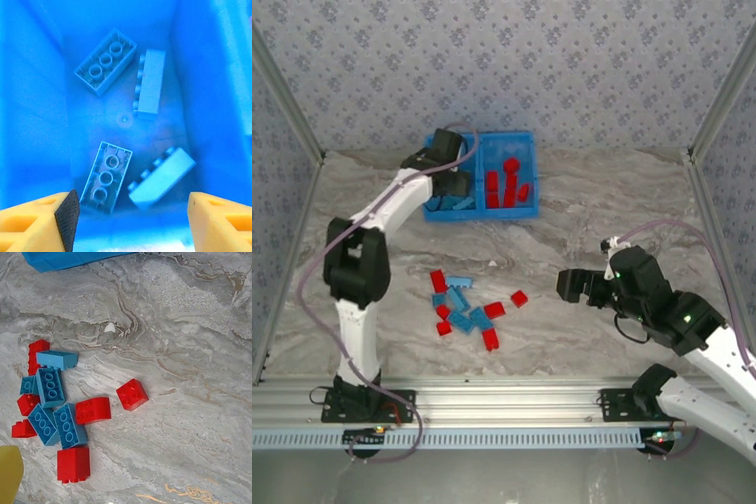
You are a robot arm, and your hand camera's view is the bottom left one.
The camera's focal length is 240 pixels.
* **end effector lateral offset to the lone red brick at (132, 394):** left: 7 mm
* **forward gap from the gripper tips along the tool axis to the lone red brick at (132, 394):** 199 mm
